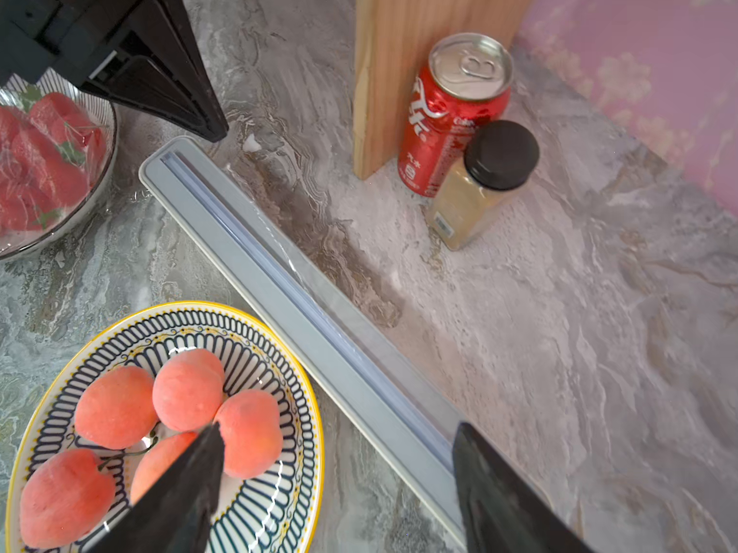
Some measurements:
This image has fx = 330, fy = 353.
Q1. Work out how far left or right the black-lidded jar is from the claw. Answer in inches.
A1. Right 3.7 inches.

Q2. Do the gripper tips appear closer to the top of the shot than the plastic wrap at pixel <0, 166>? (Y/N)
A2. N.

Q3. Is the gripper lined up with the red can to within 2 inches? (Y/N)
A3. N.

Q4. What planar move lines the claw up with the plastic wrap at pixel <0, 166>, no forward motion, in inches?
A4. Left 11.6 inches, up 1.1 inches.

